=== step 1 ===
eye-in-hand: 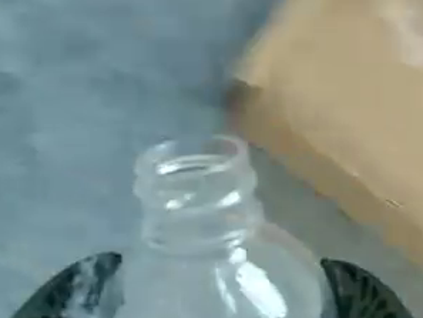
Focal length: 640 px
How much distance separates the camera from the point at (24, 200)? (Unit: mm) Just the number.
225
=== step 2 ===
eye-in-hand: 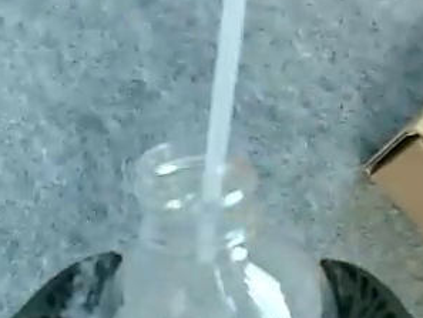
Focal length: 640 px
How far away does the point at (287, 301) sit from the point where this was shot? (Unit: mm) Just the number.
110
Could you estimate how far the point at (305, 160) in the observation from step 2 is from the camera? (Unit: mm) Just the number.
212
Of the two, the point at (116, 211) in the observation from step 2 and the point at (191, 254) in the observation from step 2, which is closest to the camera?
point at (191, 254) in the observation from step 2
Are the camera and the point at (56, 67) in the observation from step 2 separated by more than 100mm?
Yes.
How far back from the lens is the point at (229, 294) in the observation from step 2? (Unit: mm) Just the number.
109
